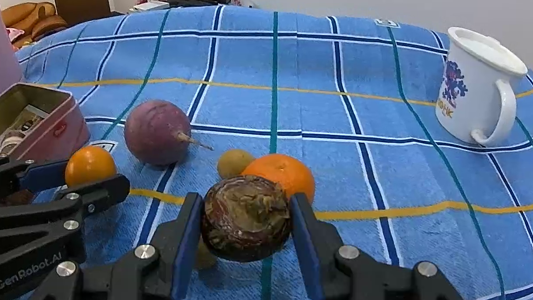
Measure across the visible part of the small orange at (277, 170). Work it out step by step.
Real size ≈ 4.0 cm
Opposite edges: (255, 159), (314, 189)
Size in pixels = sqrt((314 - 255)^2 + (189 - 159)^2) = 66 px
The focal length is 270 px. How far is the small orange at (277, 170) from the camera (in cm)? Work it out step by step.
Distance from the camera = focal length * real size / size in pixels = 270 * 4.0 / 66 = 16.4 cm
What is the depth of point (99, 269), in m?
0.069
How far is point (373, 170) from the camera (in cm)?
19.2
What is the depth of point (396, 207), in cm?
16.1
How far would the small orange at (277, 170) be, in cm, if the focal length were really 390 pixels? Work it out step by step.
Distance from the camera = focal length * real size / size in pixels = 390 * 4.0 / 66 = 23.6 cm
